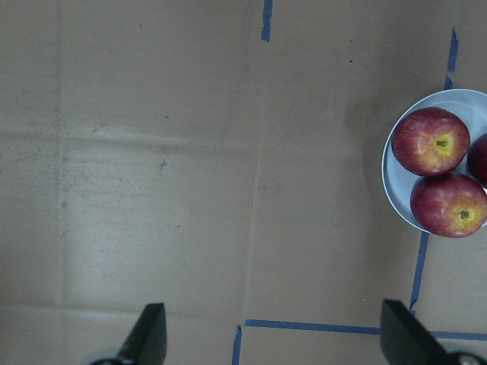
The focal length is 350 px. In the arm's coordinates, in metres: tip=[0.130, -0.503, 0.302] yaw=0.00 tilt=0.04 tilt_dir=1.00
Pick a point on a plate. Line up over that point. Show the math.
Plate: at (466, 103)
Where the gripper would land: (250, 208)
Offset right in the image ~ 0.273 m
Offset up in the image ~ 0.130 m
Image right, in the arm's axes = (cos(yaw), sin(yaw)) = (cos(0.00), sin(0.00)) = (1.000, 0.000)
Image up, in the arm's axes = (-sin(yaw), cos(yaw)) = (0.000, 1.000)
Move = offset right * image right + offset up * image up = 0.273 * (1.000, 0.000) + 0.130 * (0.000, 1.000) = (0.273, 0.130) m
New position = tip + move = (0.130, -0.503) + (0.273, 0.130) = (0.403, -0.373) m
Length of the move = sqrt(0.273**2 + 0.130**2) = 0.302 m
Lined up before moving (within 0.02 m)? 0.302 >= 0.02, so no
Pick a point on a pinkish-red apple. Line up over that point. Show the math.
Pinkish-red apple: at (475, 160)
Where the gripper would land: (250, 208)
Offset right in the image ~ 0.273 m
Offset up in the image ~ 0.059 m
Image right, in the arm's axes = (cos(yaw), sin(yaw)) = (cos(0.00), sin(0.00)) = (1.000, 0.000)
Image up, in the arm's axes = (-sin(yaw), cos(yaw)) = (0.000, 1.000)
Move = offset right * image right + offset up * image up = 0.273 * (1.000, 0.000) + 0.059 * (0.000, 1.000) = (0.273, 0.059) m
New position = tip + move = (0.130, -0.503) + (0.273, 0.059) = (0.403, -0.444) m
Length of the move = sqrt(0.273**2 + 0.059**2) = 0.279 m
Lined up before moving (within 0.02 m)? 0.279 >= 0.02, so no
